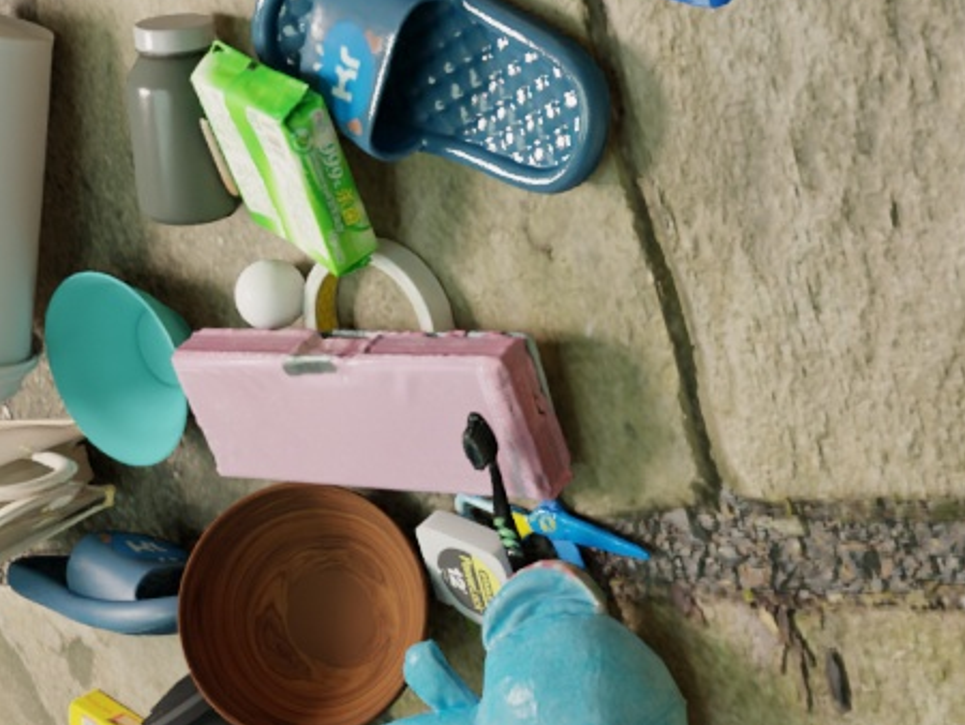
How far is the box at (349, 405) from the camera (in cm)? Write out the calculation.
Opposite edges: (184, 395), (559, 418)
Physical size ≈ 20.1 cm
Size in the image = √((559 - 184)² + (418 - 395)²) = 376 px
Focal length ≈ 1970 px
Distance = focal length × physical size / size in the image = 1970 × 20.1 / 376 = 105.3 cm
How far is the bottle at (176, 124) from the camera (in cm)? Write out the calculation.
Opposite edges: (163, 13), (191, 226)
Physical size ≈ 11.8 cm
Size in the image = √((191 - 163)² + (226 - 13)²) = 215 px
Distance = focal length × physical size / size in the image = 1970 × 11.8 / 215 = 108.1 cm
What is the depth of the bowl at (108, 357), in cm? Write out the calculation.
Opposite edges: (117, 278), (117, 462)
Physical size ≈ 11.1 cm
Size in the image = 462 - 278 = 184 px
Distance = focal length × physical size / size in the image = 1970 × 11.1 / 184 = 118.8 cm
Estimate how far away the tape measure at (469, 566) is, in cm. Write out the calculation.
Opposite edges: (416, 526), (504, 583)
Physical size ≈ 5.7 cm
Size in the image = √((504 - 416)² + (583 - 526)²) = 105 px
Distance = focal length × physical size / size in the image = 1970 × 5.7 / 105 = 106.9 cm
